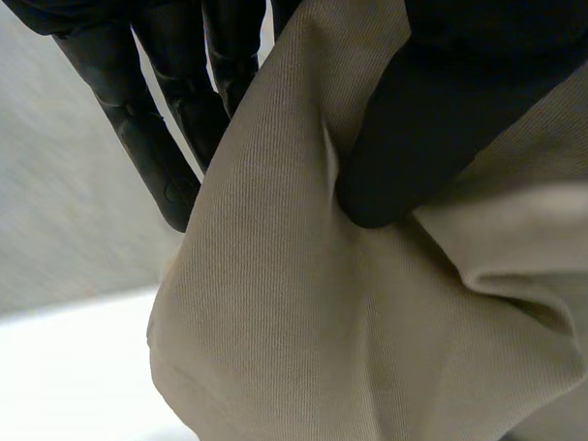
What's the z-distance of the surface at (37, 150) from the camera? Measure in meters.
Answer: 0.54 m from the camera.
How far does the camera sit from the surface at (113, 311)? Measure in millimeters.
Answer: About 575 mm from the camera.
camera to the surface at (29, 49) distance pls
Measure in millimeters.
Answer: Close to 521 mm.
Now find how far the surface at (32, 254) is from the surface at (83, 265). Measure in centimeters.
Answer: Around 7 cm.
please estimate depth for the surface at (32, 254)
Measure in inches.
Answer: Depth: 21 in.
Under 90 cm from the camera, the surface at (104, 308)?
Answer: yes
